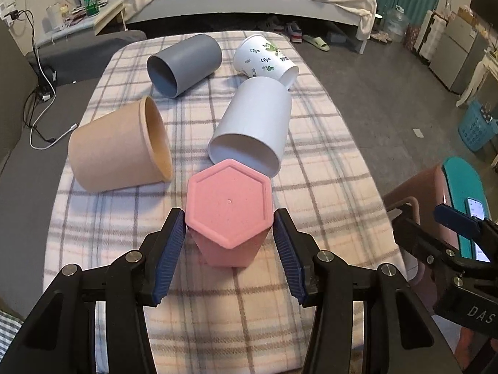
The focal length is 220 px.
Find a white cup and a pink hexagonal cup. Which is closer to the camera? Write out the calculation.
White cup: pixel (257, 58), depth ≈ 29.3 cm
Pink hexagonal cup: pixel (229, 206), depth ≈ 11.4 cm
Comparison: 11.4 < 29.3
Closer: pink hexagonal cup
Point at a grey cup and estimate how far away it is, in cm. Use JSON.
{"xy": [182, 64], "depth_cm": 27.9}
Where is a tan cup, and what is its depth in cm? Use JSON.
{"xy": [120, 150], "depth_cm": 17.2}
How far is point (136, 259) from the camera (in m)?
0.072
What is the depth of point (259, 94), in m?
0.218
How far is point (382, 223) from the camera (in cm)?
19.9
